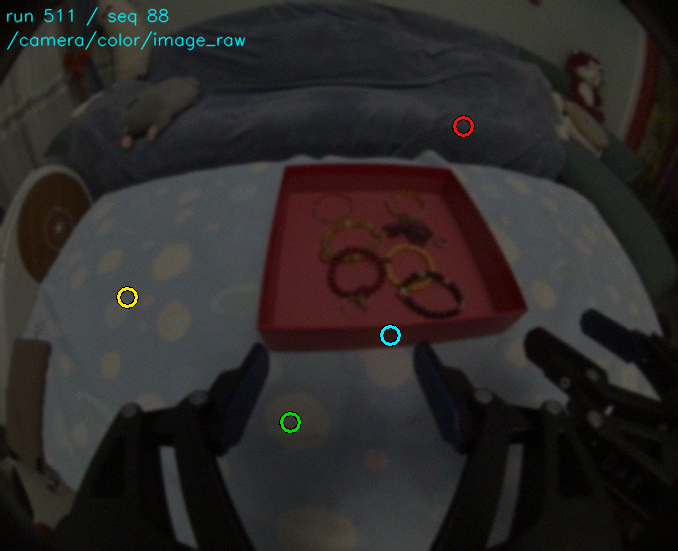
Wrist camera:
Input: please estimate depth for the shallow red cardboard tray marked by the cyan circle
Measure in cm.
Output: 20.5 cm
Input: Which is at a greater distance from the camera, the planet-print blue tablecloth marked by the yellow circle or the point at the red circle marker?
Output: The point at the red circle marker
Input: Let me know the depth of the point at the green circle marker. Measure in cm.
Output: 18.7 cm
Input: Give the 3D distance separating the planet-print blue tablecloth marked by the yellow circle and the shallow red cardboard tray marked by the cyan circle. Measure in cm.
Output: 31.5 cm
